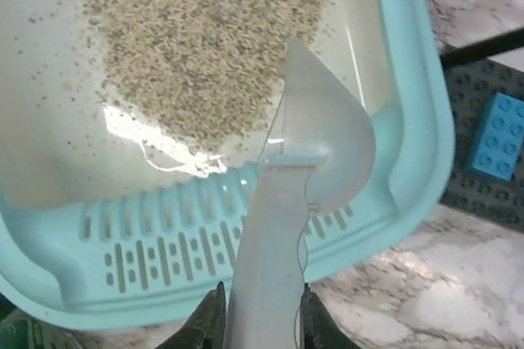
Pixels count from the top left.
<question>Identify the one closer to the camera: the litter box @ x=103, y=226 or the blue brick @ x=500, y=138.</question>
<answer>Going with the litter box.</answer>
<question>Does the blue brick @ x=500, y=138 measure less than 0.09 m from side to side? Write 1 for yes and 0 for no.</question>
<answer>1</answer>
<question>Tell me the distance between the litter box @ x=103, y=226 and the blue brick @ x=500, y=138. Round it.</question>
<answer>Looks like 31 cm.</answer>
